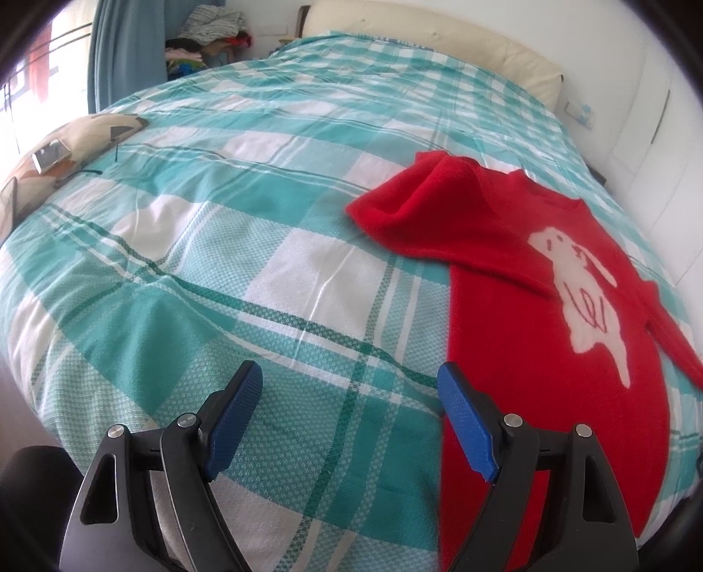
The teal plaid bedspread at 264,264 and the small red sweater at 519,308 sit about seven inches from each other.
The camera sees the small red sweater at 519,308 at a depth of seven inches.
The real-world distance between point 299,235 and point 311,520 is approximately seven inches.
